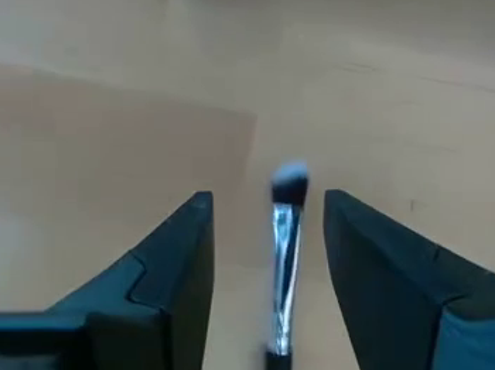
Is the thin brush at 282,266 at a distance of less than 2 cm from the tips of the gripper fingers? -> nope
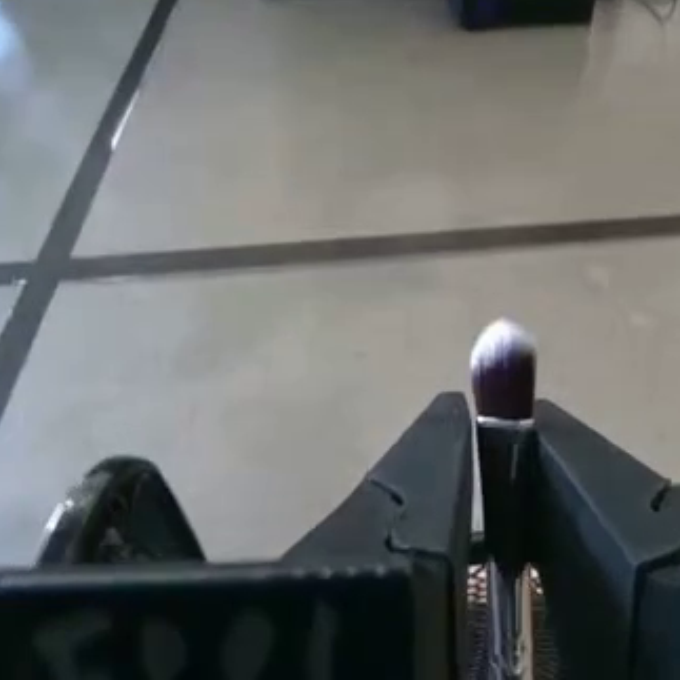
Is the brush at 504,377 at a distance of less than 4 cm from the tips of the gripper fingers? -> yep
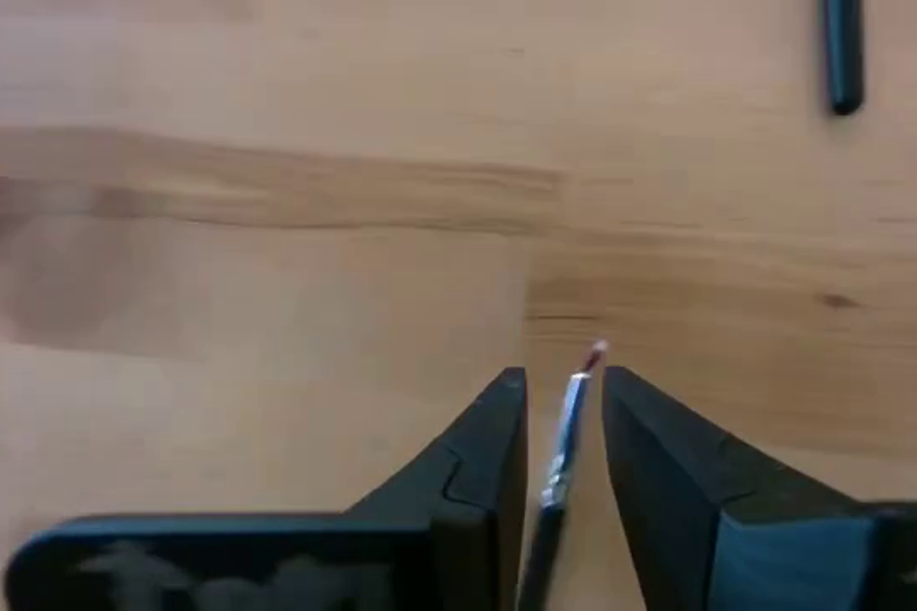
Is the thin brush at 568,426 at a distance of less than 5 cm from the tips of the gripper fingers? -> yep
